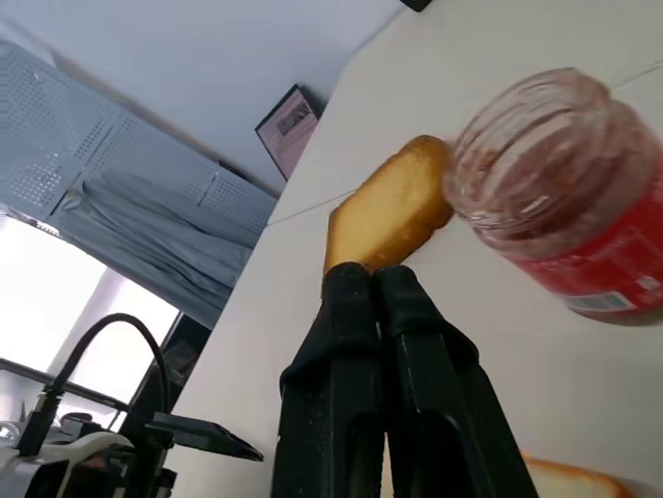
When you look at this picture and think about how far things are from the camera, which would you say is nearer, pixel x=452, y=259 or pixel x=592, y=260? I'd say pixel x=592, y=260.
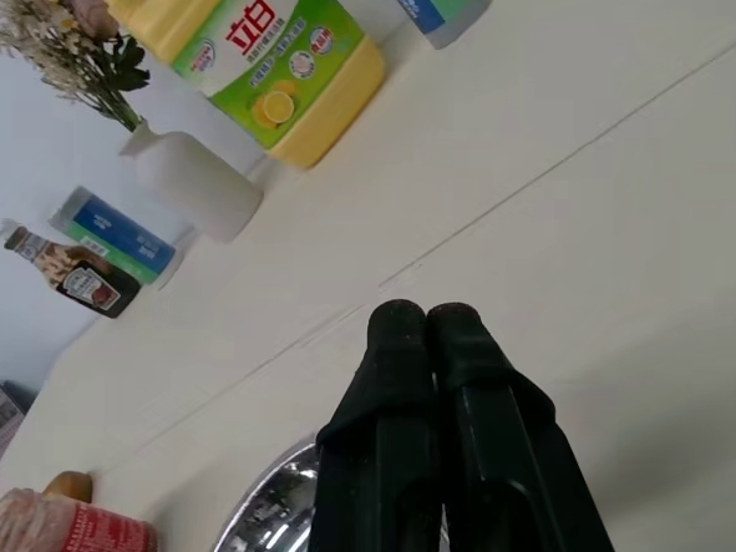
When you look at this picture and think about how far things are from the camera, which would you say is nearer, pixel x=111, y=228 or pixel x=133, y=14? I'd say pixel x=133, y=14.
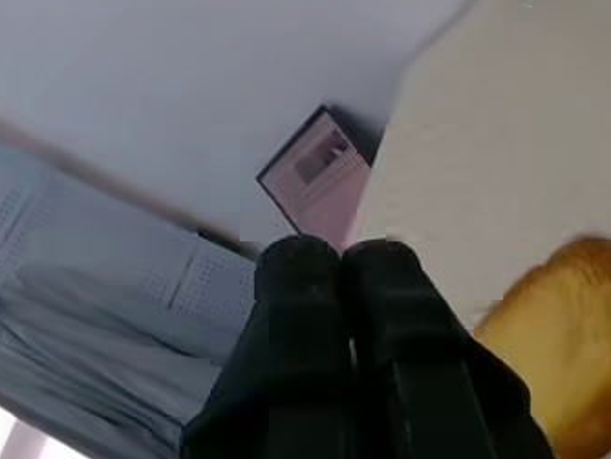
When you look at this picture and think about how far things are from the camera, which would you say is nearer, pixel x=308, y=156 or pixel x=10, y=218? I'd say pixel x=308, y=156.
